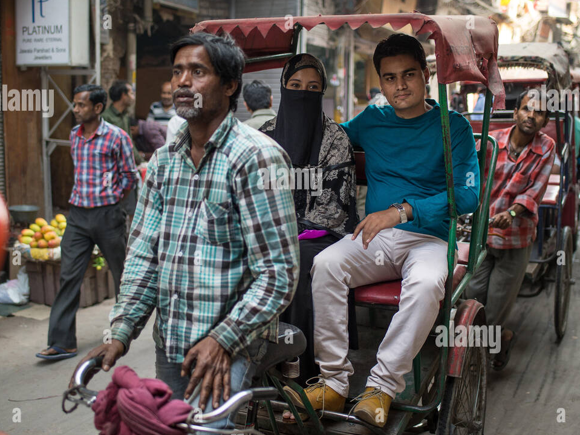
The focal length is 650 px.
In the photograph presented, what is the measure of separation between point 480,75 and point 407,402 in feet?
5.03

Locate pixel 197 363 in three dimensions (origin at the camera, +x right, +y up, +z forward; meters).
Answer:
(-0.28, -0.44, 1.96)

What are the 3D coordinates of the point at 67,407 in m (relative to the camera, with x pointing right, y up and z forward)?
(-1.48, -1.26, 4.32)

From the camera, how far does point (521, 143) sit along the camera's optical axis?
5.18 m

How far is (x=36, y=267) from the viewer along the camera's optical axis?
6.46 meters

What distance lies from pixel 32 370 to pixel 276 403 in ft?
9.61

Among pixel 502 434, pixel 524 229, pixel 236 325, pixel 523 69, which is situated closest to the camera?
pixel 236 325

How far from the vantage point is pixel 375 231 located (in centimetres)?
291

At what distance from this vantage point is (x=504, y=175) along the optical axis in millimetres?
5114

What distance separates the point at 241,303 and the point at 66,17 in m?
5.82

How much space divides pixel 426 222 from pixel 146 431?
1751 millimetres

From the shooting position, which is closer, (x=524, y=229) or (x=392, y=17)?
(x=392, y=17)

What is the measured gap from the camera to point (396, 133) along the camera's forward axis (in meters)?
3.39

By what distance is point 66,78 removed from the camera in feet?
26.3

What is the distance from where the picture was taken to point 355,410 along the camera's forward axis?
2750mm

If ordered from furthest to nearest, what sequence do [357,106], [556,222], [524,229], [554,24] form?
1. [554,24]
2. [357,106]
3. [556,222]
4. [524,229]

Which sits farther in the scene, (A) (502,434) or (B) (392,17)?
(A) (502,434)

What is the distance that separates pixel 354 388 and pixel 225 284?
1269 millimetres

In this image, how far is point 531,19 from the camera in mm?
31591

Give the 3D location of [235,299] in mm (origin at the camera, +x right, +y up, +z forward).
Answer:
(-179, -270, 2135)

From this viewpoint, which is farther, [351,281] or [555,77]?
[555,77]

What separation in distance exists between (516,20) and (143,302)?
30.3m

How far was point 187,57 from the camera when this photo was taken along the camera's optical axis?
216 cm
